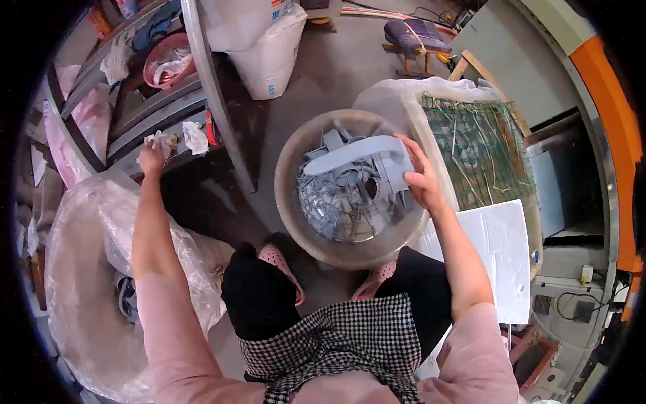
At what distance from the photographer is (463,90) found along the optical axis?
0.713 meters

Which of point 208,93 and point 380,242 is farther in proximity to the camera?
point 380,242

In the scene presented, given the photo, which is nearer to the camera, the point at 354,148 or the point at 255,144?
the point at 354,148

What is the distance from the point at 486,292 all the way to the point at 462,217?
347mm

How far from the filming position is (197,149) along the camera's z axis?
43.9 cm

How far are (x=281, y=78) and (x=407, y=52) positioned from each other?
2.144ft

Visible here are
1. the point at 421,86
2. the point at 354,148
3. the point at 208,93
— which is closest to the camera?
the point at 354,148

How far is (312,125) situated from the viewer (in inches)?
27.69

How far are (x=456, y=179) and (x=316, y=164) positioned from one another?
0.659 meters

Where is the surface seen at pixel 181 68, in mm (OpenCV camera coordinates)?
(-517, -480, 438)

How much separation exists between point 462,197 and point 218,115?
869 mm

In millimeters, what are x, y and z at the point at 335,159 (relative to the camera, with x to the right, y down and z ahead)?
(3, -64, 267)

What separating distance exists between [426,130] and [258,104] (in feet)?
2.315

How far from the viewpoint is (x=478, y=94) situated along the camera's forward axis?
2.441 ft

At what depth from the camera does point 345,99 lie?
0.891 meters

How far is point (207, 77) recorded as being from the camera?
13.61 inches

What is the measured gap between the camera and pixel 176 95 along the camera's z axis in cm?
45.8

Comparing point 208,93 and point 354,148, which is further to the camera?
point 208,93

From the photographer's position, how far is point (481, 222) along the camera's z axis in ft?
1.642

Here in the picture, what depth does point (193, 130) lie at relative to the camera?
1.435 feet

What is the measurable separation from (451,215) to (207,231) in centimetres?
86.9

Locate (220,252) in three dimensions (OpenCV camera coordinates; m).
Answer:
(-0.412, 0.158, 0.664)

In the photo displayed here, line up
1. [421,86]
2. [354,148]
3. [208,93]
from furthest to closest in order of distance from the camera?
[421,86]
[208,93]
[354,148]
